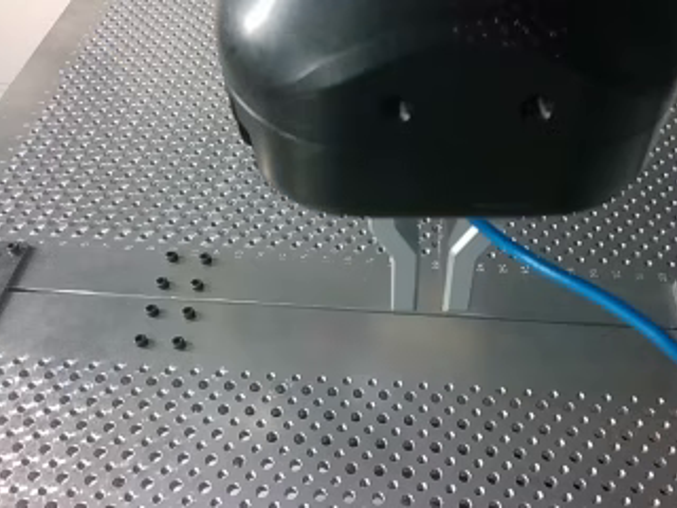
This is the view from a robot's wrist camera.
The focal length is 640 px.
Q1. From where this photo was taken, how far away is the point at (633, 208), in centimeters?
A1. ~61.0 cm

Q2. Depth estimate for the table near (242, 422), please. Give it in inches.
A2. ~18.8 in

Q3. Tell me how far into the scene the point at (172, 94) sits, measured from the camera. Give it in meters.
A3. ~0.754 m

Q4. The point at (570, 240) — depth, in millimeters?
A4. ~586 mm

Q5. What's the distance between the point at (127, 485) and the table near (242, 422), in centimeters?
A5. ~8.6 cm

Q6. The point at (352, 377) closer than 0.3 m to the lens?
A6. No

